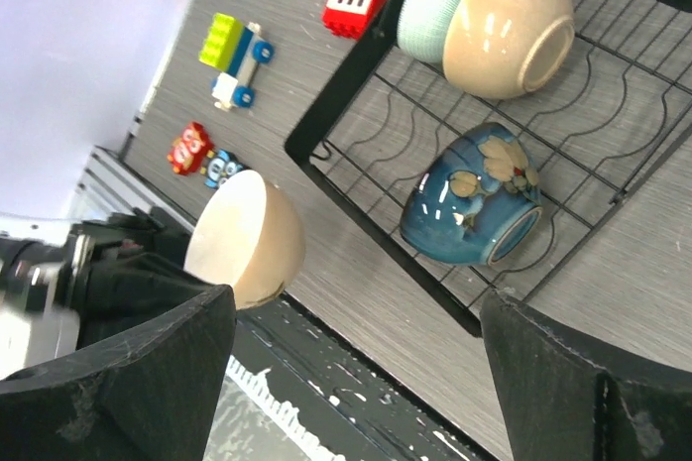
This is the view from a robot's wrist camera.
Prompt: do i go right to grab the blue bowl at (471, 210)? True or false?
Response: True

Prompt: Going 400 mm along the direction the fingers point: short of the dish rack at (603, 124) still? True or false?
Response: False

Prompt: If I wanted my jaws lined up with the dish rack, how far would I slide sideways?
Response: Right by 211 mm

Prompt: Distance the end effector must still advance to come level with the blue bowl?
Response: ~128 mm

